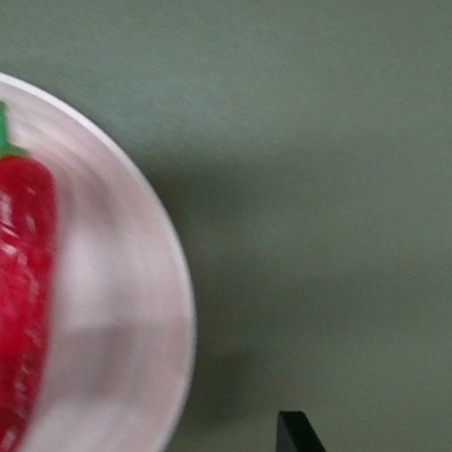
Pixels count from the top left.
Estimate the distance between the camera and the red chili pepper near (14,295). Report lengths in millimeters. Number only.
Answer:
188
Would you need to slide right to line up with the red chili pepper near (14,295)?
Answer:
no
